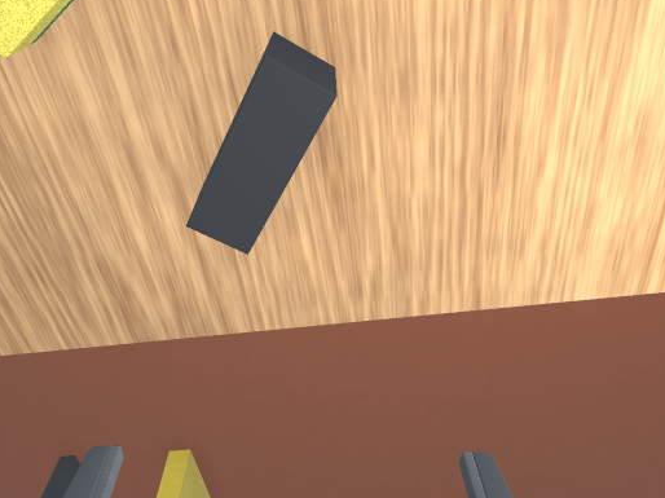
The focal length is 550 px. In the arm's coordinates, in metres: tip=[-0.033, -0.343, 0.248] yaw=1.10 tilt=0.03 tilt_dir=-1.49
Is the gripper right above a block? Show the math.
Block: at (264, 144)
Where the gripper would land: (310, 119)
Offset right in the picture ~ -0.022 m
Offset up in the picture ~ 0.005 m (as if seen from straight overhead; perspective puts the point's pixel below the landing spot)
Picture right, in the arm's axes = (cos(yaw), sin(yaw)) = (cos(1.10), sin(1.10)) = (0.454, 0.891)
Picture up, in the arm's axes = (-sin(yaw), cos(yaw)) = (-0.891, 0.454)
Move = offset right * picture right + offset up * picture up = -0.022 * (0.454, 0.891) + 0.005 * (-0.891, 0.454) = (-0.014, -0.017) m
Goal = tip + move = (-0.033, -0.343) + (-0.014, -0.017) = (-0.047, -0.360) m
Length of the move = sqrt((-0.014)**2 + (-0.017)**2) = 0.022 m
Lined up (within 0.02 m)? 0.022 >= 0.02, so no
